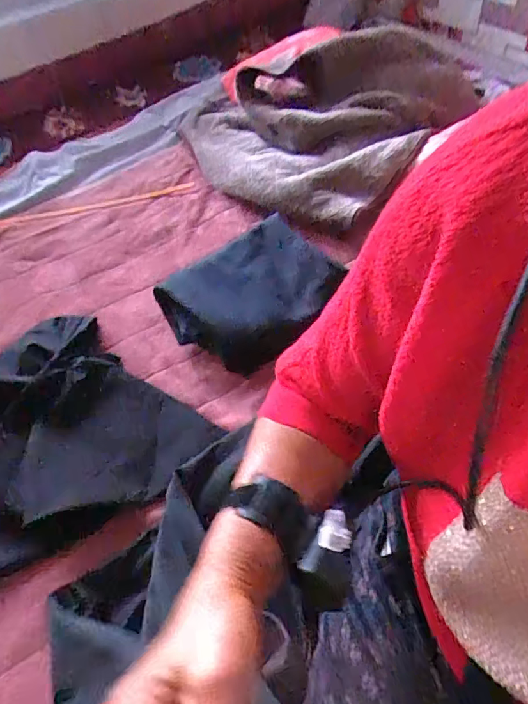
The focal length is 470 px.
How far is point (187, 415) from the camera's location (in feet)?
2.437

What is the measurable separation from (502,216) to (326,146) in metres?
0.924

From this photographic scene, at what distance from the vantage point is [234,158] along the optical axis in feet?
3.406

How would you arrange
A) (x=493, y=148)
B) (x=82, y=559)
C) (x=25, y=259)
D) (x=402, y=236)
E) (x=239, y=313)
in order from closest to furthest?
1. (x=493, y=148)
2. (x=402, y=236)
3. (x=82, y=559)
4. (x=239, y=313)
5. (x=25, y=259)

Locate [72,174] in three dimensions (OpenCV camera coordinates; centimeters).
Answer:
(-47.6, -44.0, 117.3)

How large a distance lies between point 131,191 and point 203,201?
0.187 metres

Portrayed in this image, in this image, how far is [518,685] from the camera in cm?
28.4

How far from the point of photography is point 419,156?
3.064 ft

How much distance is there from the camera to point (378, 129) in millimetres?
1100

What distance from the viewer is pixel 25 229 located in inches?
42.44

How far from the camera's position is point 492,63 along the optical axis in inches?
48.35

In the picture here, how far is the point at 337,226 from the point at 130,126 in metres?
0.721

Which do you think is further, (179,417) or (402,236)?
(179,417)

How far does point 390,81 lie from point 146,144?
2.002 ft

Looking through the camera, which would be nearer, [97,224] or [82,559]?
[82,559]

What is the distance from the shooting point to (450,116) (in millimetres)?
1241

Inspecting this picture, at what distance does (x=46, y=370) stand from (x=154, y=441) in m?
0.223

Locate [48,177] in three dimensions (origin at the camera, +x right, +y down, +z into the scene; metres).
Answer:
(-0.523, -0.424, 1.145)

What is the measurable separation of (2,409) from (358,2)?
178.1 centimetres

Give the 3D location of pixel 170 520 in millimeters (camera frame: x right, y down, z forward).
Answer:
(-117, 213, 599)

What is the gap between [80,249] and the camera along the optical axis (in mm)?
1027

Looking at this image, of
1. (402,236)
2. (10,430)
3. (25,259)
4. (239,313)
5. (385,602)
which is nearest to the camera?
(402,236)

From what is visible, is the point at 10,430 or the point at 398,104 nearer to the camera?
the point at 10,430
